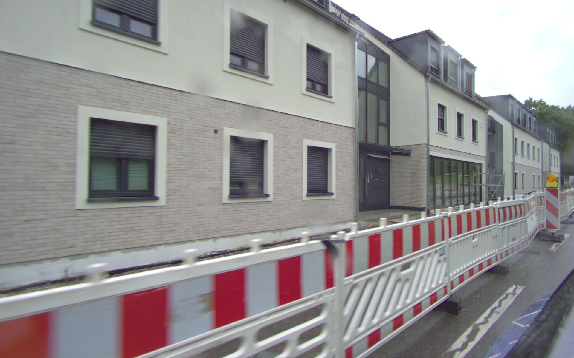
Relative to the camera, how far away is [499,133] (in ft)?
81.3

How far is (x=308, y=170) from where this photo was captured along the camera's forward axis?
28.4 feet

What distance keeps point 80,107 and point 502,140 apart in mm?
29392

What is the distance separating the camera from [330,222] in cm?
896

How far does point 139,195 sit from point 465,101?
1759cm

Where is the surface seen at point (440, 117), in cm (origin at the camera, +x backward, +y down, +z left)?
(-1503, -284, -799)

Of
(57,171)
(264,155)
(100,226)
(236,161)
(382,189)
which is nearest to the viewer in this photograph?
(57,171)

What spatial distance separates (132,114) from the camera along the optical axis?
17.7 feet

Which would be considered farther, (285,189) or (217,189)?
(285,189)

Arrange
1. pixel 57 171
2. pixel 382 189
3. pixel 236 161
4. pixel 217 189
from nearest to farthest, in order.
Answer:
pixel 57 171, pixel 217 189, pixel 236 161, pixel 382 189

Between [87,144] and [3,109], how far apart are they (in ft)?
3.62

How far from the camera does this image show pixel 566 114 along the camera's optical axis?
46.1m

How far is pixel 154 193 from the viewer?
5731mm

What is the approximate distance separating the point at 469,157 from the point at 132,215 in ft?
58.5

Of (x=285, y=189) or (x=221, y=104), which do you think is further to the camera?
(x=285, y=189)

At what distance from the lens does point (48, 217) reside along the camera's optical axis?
459 centimetres

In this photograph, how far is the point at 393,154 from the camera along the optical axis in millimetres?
14632

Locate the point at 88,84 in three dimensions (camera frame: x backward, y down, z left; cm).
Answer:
(-495, -146, 325)

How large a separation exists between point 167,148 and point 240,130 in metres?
1.75

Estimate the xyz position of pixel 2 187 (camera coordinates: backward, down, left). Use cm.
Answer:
(-423, 16, 401)

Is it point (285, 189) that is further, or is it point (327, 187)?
point (327, 187)

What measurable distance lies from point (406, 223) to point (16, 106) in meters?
10.7

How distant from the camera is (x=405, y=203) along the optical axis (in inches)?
556
